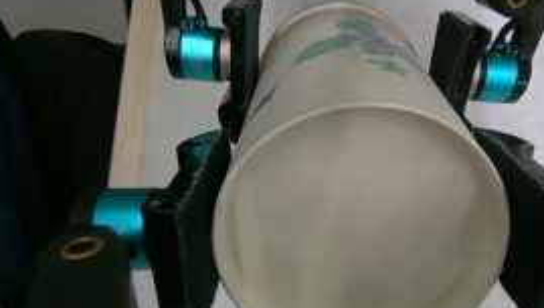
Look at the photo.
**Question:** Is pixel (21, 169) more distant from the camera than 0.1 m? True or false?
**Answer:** True

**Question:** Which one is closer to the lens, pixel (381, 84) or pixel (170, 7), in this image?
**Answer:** Pixel (381, 84)

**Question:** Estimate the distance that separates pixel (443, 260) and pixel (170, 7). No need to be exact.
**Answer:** 0.09 m

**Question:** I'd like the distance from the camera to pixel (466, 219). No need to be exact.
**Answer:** 0.08 m

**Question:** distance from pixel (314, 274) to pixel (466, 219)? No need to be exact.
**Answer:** 0.03 m

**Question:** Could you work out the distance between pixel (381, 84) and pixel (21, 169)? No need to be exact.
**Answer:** 0.25 m

